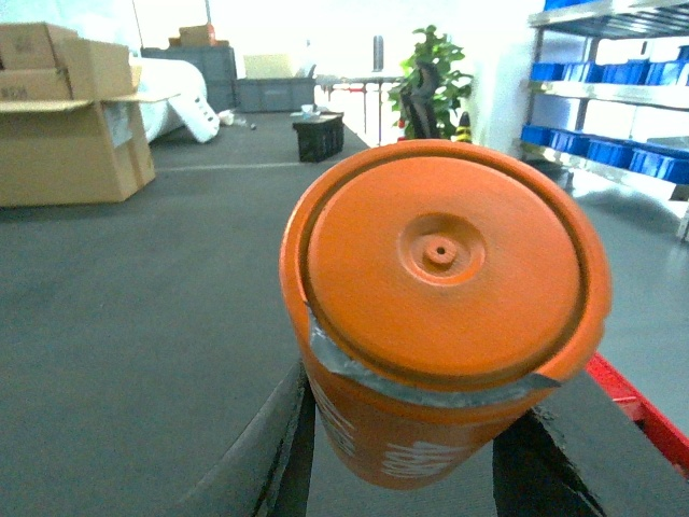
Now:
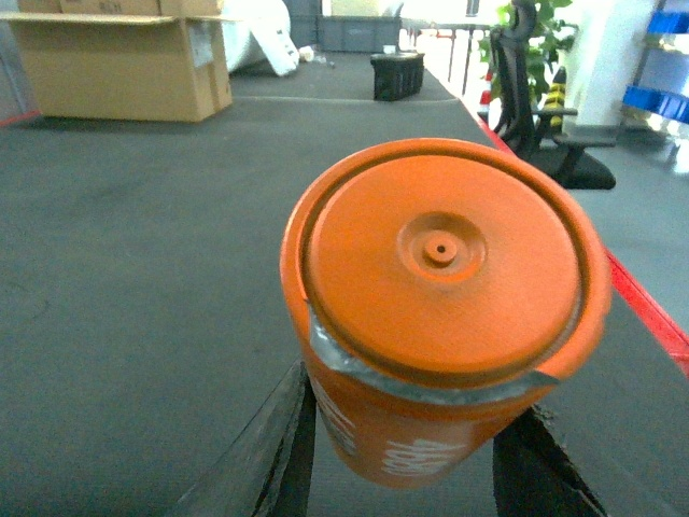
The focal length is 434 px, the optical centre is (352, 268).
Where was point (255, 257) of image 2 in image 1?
[205, 352]
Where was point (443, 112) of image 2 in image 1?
hidden
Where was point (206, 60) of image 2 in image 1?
[125, 139]
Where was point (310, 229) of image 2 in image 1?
moved
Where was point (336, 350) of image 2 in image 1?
moved
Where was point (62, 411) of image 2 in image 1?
out of view
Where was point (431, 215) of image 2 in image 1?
moved
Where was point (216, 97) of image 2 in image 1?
[139, 174]
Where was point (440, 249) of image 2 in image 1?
moved
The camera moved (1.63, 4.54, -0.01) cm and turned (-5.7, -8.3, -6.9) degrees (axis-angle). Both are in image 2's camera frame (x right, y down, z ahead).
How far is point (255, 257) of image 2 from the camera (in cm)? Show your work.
In image 1: (205, 352)
Lens distortion: small
Without the rotation = (205, 352) rotated by (5.7, 8.3, 6.9) degrees = (268, 292)
Parallax in y = 292 - 257 = 35 px
Pixels from centre = 292 - 268 = 24 px
Depth = (focal length * move down - pixels from centre * move ahead) / parallax = (434 * 4.54 - 24 * (-0.01)) / 35 = (1970.36 - (-0.24)) / 35 = 1970.6 / 35 = 56.3 cm
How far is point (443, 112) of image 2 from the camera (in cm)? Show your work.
In image 1: hidden, so can't triangulate
Depth ≈ 130.7 cm
